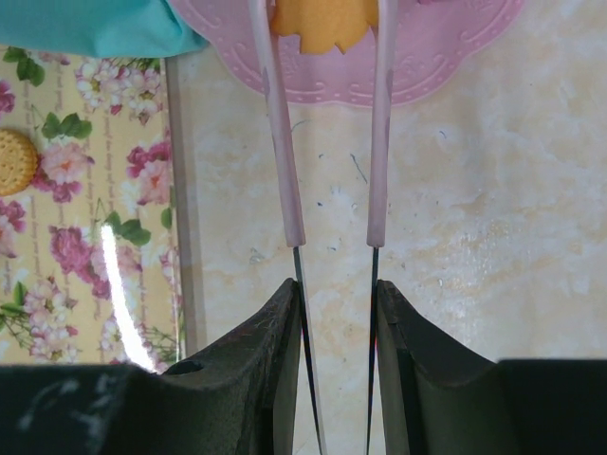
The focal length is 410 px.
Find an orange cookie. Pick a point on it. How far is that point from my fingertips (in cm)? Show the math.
Where the fingertips would meet: at (343, 286), depth ≈ 14.9 cm
Orange cookie: at (0, 151), depth ≈ 28.6 cm
Forward = object depth - fingertip depth = 28.6 - 14.9 = 13.7 cm
Right of the fingertips ≈ -24.6 cm
Down from the fingertips ≈ -7.6 cm
Total distance = √(forward² + right² + down²) = √(13.7² + (-24.6)² + (-7.6)²) = 29.2 cm
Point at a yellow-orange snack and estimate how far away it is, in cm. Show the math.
Pixel: (329, 23)
Opposite edges: (271, 27), (369, 27)
Size in pixels = 369 - 271 = 98 px
True size ≈ 3.4 cm
Depth = focal length × true size / size in pixels = 410 × 3.4 / 98 = 14.2 cm
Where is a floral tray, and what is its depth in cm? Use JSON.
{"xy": [67, 277], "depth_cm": 30.3}
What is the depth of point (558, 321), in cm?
30.5
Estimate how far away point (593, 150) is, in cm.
29.8
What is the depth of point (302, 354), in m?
0.309
